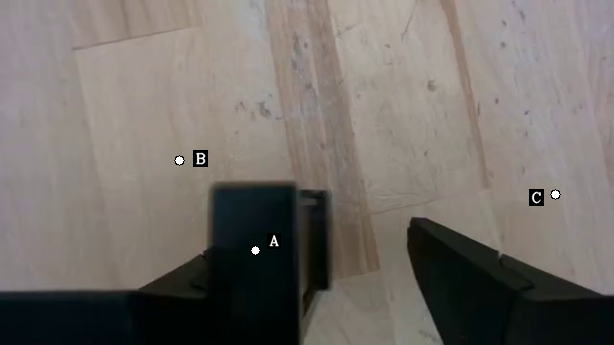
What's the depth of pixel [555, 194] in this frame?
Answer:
12.1 cm
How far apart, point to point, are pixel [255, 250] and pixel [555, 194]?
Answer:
12.7 cm
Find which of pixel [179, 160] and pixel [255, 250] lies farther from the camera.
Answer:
pixel [179, 160]
